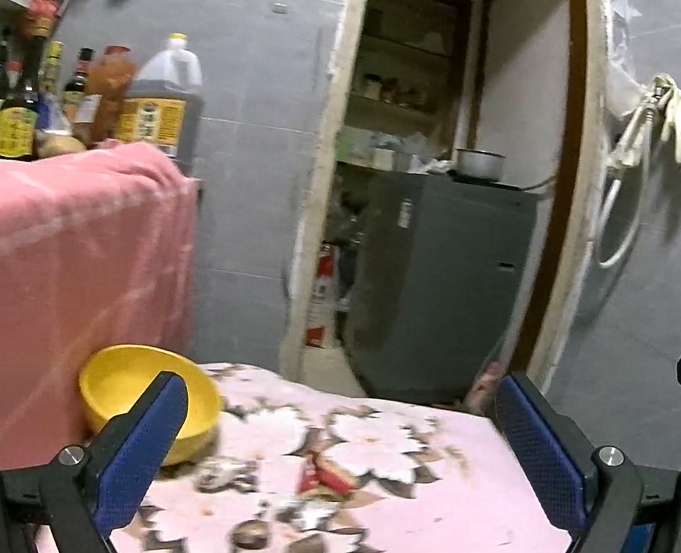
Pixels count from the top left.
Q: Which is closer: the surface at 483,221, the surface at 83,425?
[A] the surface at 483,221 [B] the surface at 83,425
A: B
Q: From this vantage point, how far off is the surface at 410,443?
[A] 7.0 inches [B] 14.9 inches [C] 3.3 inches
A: B
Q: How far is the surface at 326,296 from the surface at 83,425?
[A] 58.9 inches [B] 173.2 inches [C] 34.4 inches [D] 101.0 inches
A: A
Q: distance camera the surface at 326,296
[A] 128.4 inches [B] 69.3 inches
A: B
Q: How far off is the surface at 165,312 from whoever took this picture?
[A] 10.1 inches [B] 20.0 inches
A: B
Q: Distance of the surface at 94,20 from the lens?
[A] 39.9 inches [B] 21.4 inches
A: B
